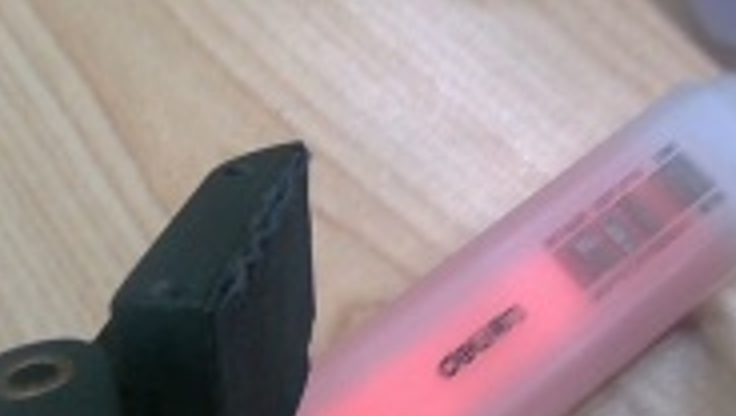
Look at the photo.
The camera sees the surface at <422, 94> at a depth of 139 mm.
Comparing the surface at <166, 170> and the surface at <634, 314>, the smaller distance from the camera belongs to the surface at <634, 314>.
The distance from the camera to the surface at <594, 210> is 113 mm.
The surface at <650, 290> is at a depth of 109 mm.
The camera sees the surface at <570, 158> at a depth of 130 mm.
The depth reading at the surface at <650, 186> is 112 mm.
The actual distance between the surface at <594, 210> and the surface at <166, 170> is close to 68 mm.
